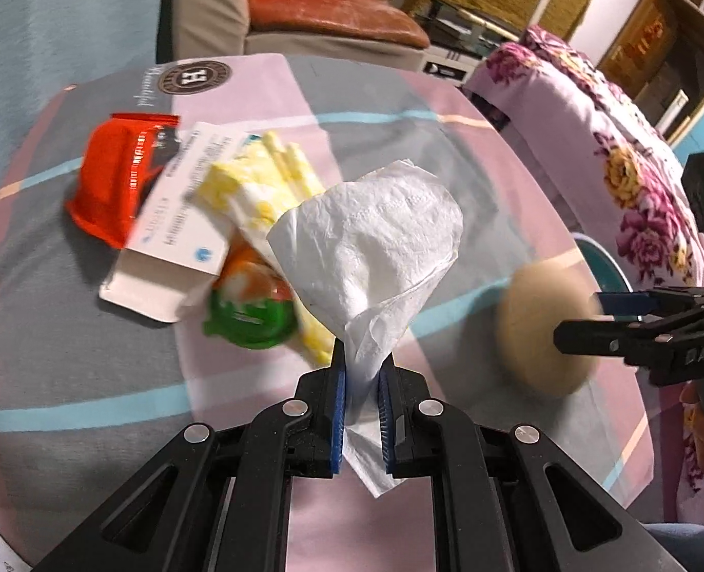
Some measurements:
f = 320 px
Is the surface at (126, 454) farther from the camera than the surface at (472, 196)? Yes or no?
No
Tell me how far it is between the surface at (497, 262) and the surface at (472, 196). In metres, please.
Somewhere around 0.07 meters.
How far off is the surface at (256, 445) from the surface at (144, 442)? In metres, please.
roughly 0.11 meters
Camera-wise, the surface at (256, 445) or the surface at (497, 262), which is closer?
The surface at (256, 445), it seems.
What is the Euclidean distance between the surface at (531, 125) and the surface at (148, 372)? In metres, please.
Straight line: 0.78 meters.
